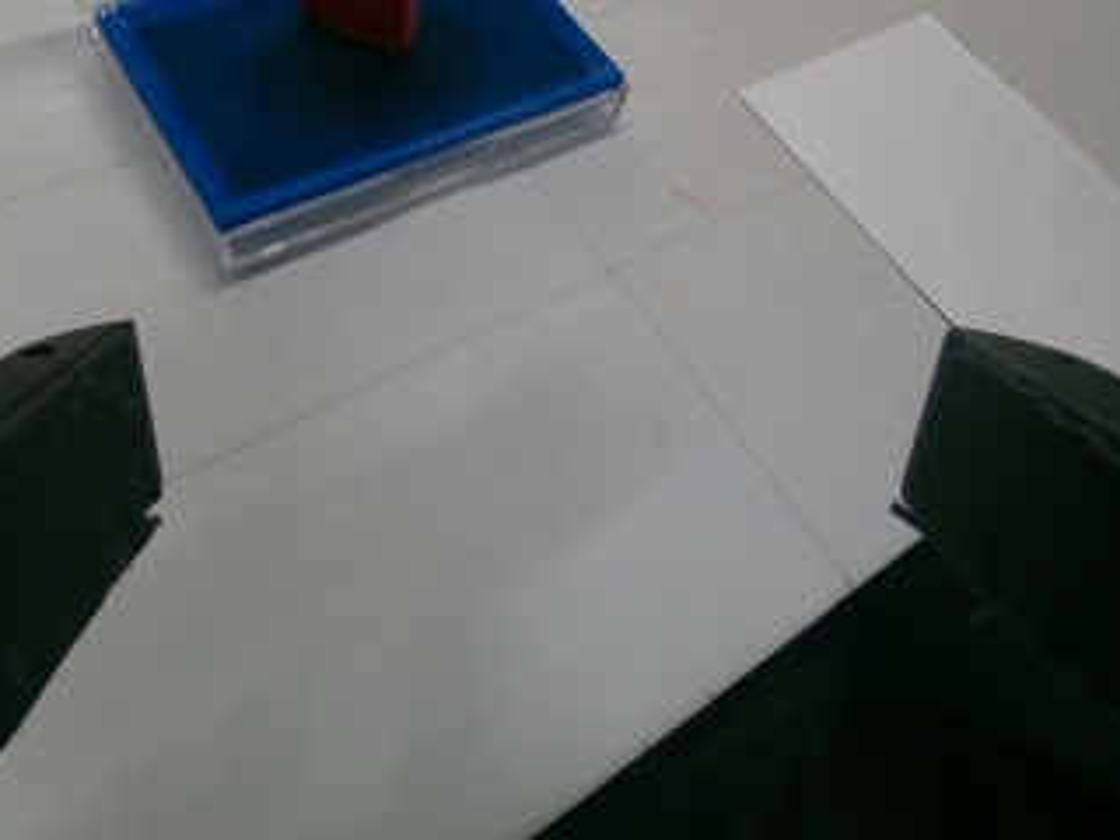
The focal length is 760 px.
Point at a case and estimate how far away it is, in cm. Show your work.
Position in the image: (348, 106)
Opposite edges: (152, 136), (600, 136)
Apparent size = 600 - 152 = 448 px
True size ~ 13.3 cm
Depth = focal length * true size / apparent size = 760 * 13.3 / 448 = 22.6 cm
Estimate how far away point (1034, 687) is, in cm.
18.7
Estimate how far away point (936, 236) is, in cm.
24.8
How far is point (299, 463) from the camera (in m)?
0.181
